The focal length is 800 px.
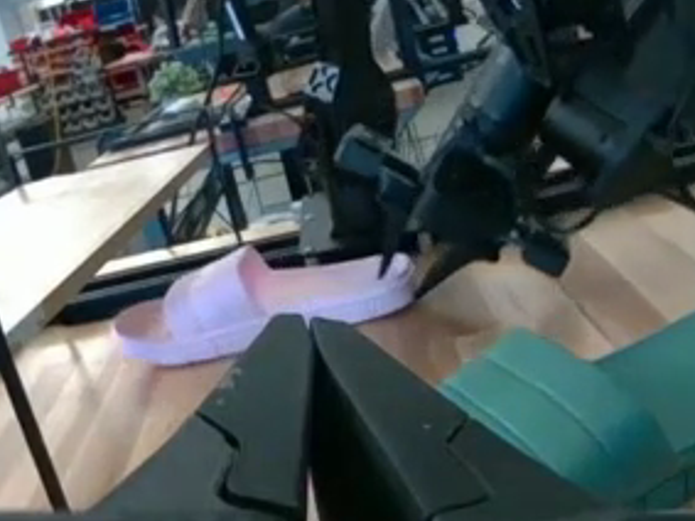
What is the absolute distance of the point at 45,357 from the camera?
0.72 metres

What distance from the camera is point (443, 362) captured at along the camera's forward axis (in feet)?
1.80

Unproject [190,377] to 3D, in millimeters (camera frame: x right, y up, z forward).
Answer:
(-122, -90, 609)

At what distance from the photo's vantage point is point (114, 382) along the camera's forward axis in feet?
2.07

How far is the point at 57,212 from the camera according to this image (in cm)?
59.4

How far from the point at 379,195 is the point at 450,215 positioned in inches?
6.03

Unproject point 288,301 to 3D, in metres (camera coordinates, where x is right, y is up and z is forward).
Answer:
(-0.052, -0.034, 0.687)

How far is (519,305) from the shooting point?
60.5 cm

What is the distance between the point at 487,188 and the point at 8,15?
4.41m

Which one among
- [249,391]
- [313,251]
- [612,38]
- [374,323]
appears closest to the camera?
[249,391]

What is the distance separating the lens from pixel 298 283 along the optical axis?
706mm

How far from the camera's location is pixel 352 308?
63.8cm

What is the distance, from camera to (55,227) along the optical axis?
54.9 cm

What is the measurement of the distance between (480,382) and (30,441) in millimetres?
216

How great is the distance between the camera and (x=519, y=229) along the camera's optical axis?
0.59m

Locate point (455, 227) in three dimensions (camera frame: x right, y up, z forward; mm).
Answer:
(75, 24, 584)

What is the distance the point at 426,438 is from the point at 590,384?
31.8cm

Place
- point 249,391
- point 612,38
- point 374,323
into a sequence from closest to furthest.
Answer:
1. point 249,391
2. point 612,38
3. point 374,323

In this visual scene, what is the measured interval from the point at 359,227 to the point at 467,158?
0.22 meters

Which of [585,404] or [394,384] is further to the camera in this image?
[585,404]

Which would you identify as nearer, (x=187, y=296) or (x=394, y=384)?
(x=394, y=384)

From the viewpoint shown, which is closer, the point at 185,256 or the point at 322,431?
the point at 322,431
